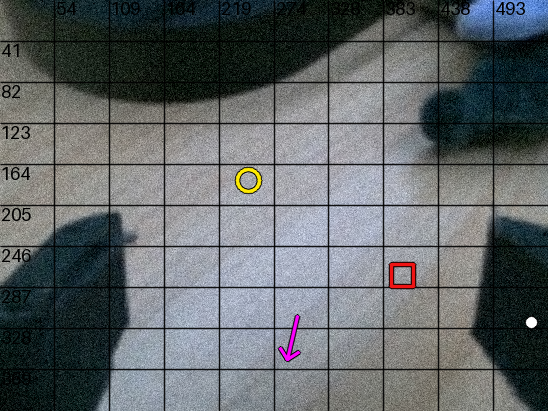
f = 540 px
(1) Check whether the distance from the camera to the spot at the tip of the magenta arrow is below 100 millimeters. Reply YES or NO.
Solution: NO
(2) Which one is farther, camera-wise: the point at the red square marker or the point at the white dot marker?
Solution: point at the red square marker
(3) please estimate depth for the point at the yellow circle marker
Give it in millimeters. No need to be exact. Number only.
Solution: 170
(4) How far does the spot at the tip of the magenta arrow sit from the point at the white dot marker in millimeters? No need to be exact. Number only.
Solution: 65
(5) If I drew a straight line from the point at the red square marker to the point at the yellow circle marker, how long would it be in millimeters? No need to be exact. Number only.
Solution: 55
